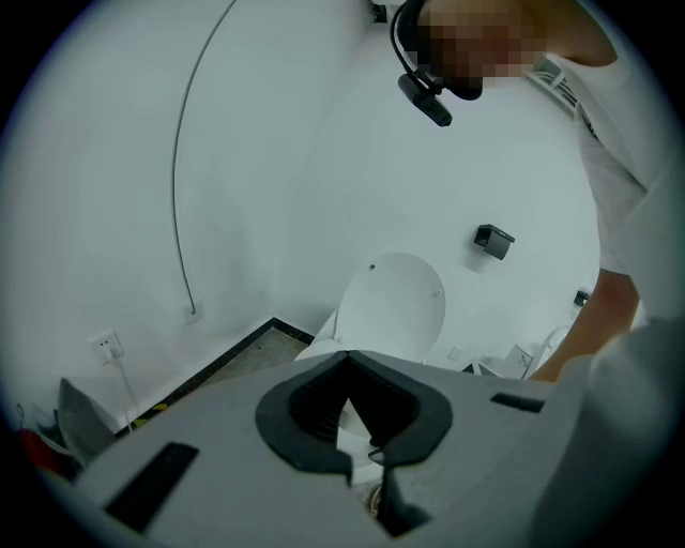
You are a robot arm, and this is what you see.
- Find the depth of the surface at (420, 359).
- Seen from the camera, the surface at (420, 359) lies at a depth of 51 centimetres.
- What's the camera's distance to the lid seen at (396, 300)?
- From the lens, the lid seen at (396, 300) is about 57 centimetres away.
- I'd like the distance from the camera to the surface at (426, 341).
- The scene depth at the surface at (426, 341) is 52 centimetres.
- depth from camera for the surface at (275, 179)
- The camera's distance to the surface at (275, 179) comes out to 70 centimetres.
- Depth estimate for the surface at (250, 149), please.
- The range from the camera to the surface at (250, 149) is 49 centimetres.
- Of the surface at (361, 306) and the surface at (337, 158), which is a longer way from the camera?
- Out of the surface at (361, 306) and the surface at (337, 158), the one further from the camera is the surface at (337, 158).
